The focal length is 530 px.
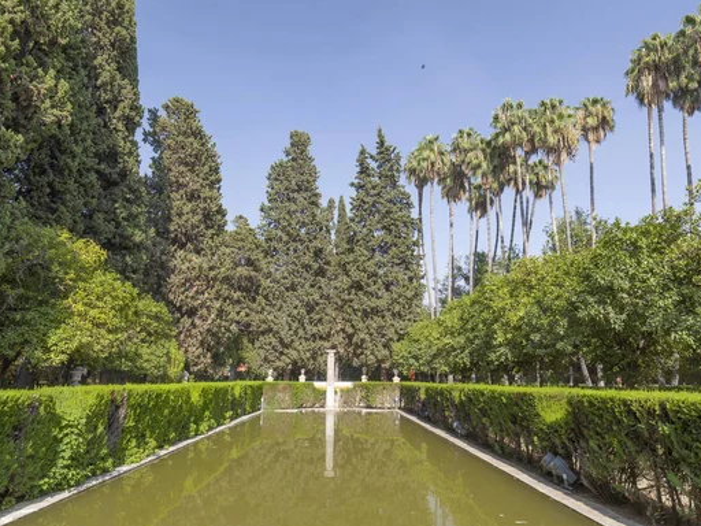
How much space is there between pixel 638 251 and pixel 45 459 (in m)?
12.7

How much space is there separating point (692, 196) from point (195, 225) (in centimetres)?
2982

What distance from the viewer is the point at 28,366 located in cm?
1723

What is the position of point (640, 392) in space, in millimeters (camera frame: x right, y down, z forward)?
(3882, 1734, 7053)

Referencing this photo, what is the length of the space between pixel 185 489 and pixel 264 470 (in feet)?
7.97

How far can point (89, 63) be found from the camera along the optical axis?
23.1 meters

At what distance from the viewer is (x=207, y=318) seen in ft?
116

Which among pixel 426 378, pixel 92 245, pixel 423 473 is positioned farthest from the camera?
pixel 426 378

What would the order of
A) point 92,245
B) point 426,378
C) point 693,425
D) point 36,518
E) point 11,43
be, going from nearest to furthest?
1. point 693,425
2. point 36,518
3. point 11,43
4. point 92,245
5. point 426,378

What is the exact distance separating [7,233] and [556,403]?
549 inches

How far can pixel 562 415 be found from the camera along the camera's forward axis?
351 inches

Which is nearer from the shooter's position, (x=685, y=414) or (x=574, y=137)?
(x=685, y=414)

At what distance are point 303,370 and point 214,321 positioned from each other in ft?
31.1

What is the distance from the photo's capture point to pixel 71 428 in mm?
8906

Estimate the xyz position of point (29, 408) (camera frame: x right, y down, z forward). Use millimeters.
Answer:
(-4563, 2074, 7732)

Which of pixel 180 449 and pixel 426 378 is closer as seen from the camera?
pixel 180 449

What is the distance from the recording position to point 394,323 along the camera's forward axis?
140 feet

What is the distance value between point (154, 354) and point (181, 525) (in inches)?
699

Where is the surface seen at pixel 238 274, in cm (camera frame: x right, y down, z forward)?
(-898, 94, 4331)

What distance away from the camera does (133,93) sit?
82.7ft

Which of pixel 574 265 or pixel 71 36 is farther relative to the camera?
pixel 71 36

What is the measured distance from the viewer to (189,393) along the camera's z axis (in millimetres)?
16374

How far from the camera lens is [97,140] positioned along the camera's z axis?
22.6 metres
